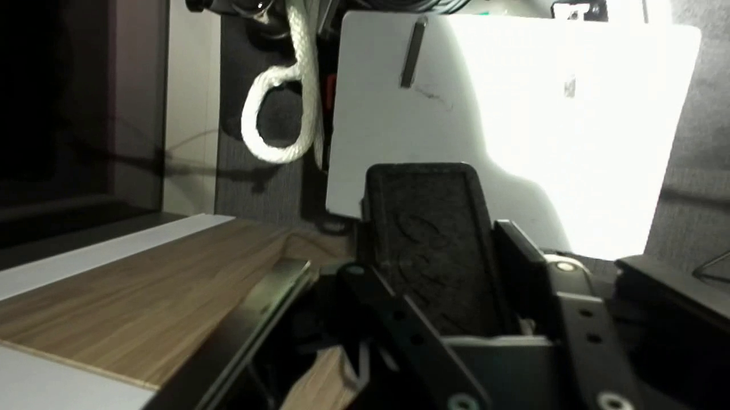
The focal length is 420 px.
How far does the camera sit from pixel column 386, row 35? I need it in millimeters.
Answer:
401 millimeters
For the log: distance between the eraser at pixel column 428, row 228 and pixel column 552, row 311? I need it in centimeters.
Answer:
6.6 centimeters
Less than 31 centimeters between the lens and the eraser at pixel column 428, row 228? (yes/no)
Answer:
yes
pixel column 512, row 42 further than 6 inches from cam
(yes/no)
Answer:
yes
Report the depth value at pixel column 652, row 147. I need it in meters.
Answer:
0.353 meters
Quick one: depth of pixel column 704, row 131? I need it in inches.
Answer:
15.4 inches
